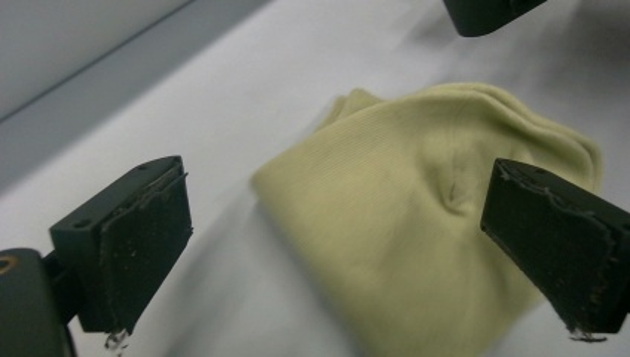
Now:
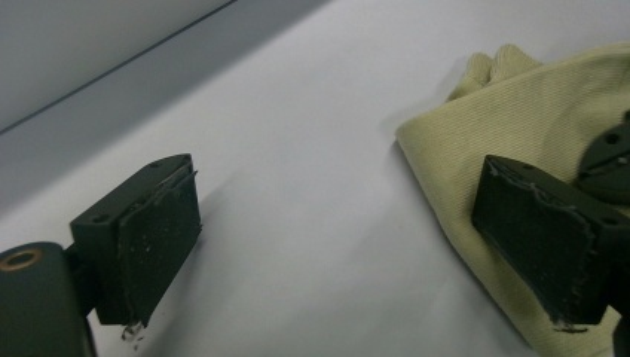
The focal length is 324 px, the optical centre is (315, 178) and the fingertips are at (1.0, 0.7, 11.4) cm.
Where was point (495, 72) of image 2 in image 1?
[345, 109]
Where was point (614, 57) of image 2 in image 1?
[438, 98]
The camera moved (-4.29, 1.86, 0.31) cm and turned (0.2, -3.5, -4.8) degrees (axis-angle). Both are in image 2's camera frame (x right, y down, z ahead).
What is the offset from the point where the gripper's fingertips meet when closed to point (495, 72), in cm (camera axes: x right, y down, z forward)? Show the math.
In image 1: (345, 109)
Lens distortion: small
With the camera's turn undone = (345, 109) rotated by (-0.2, 3.5, 4.8) degrees = (371, 113)
Parallax in x = 371 - 495 = -124 px
Pixels from centre = 371 - 315 = 56 px
Depth = (focal length × move right - pixels from centre × move ahead) / parallax = (324 × (-4.29) - 56 × 0.31) / (-124) = (-1389.96 - 17.36) / (-124) = -1407.32 / (-124) = 11.3 cm
Right of the camera = (x - centre x) × depth / focal length = (495 - 315) × 11.3 / 324 = 6.3 cm
Down from the camera = (y - centre y) × depth / focal length = (72 - 178) × 11.3 / 324 = -3.7 cm
Offset = (right, down, depth) - fingertips = (6.3, -3.7, 11.3) - (1.0, 0.7, 11.4) = (5.3, -4.4, -0.1) cm
Would closing now pinch that exact spot? no
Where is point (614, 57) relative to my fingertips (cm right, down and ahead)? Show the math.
In image 1: (438, 98)
Lens distortion: small
With the camera's turn undone = (438, 98) rotated by (-0.2, 3.5, 4.8) degrees = (468, 109)
Parallax in x = 468 - 614 = -146 px
Pixels from centre = 468 - 315 = 153 px
Depth = (focal length × move right - pixels from centre × move ahead) / parallax = (324 × (-4.29) - 153 × 0.31) / (-146) = (-1389.96 - 47.43) / (-146) = -1437.39 / (-146) = 9.8 cm
Right of the camera = (x - centre x) × depth / focal length = (614 - 315) × 9.8 / 324 = 9.0 cm
Down from the camera = (y - centre y) × depth / focal length = (57 - 178) × 9.8 / 324 = -3.7 cm
Offset = (right, down, depth) - fingertips = (9.0, -3.7, 9.8) - (1.0, 0.7, 11.4) = (8.0, -4.4, -1.6) cm
Would closing now pinch that exact spot? no
